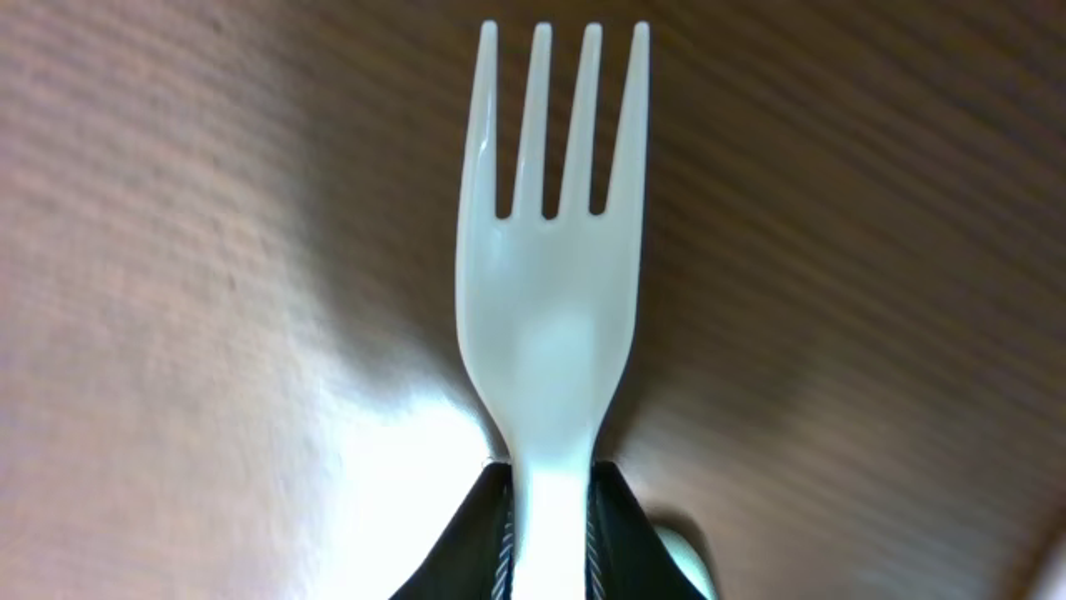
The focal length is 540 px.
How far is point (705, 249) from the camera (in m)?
0.083
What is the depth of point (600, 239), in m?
0.077
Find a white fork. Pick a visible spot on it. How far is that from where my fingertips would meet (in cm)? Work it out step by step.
Where the fingertips would meet: pixel (532, 492), depth ≈ 9.5 cm
White fork: pixel (545, 272), depth ≈ 7.9 cm
Forward = object depth − fingertip depth = 7.9 − 9.5 = -1.6 cm
Right of the fingertips ≈ 0.2 cm
Down from the fingertips ≈ -3.8 cm
Straight-line distance = √(forward² + right² + down²) = √((-1.6)² + 0.2² + (-3.8)²) = 4.1 cm
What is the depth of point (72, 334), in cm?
9.0
